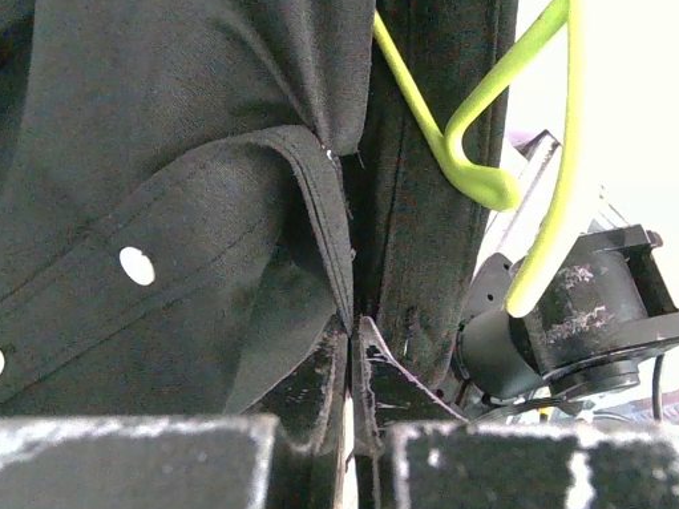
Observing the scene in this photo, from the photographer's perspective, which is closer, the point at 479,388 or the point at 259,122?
the point at 259,122

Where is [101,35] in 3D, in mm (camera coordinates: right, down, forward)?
(-70, -65, 156)

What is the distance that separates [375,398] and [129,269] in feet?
0.354

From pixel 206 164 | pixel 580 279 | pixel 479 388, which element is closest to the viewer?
pixel 206 164

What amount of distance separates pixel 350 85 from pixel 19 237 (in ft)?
0.394

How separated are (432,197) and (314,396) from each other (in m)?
0.104

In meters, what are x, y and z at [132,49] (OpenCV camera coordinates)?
(-0.061, -0.060, 0.156)

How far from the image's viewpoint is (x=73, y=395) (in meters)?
0.174

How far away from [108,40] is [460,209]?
0.120m

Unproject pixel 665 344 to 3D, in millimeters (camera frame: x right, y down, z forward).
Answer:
(166, 46, 255)

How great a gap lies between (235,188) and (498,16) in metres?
0.091

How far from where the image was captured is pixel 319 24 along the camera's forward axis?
0.496 feet

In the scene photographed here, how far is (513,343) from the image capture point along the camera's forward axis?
0.316m

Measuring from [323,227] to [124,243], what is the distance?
6.7cm

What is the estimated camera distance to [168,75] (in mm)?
156

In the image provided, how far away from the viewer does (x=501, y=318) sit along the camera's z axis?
1.080 ft

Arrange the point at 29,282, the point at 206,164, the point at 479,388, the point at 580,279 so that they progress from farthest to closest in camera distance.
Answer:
the point at 479,388
the point at 580,279
the point at 29,282
the point at 206,164

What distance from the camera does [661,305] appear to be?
264 millimetres

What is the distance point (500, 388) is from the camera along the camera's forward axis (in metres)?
0.338

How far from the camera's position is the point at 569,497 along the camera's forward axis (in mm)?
30

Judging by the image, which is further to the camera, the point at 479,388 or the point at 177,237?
the point at 479,388

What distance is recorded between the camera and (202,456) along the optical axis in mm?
37

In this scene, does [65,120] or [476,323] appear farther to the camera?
[476,323]
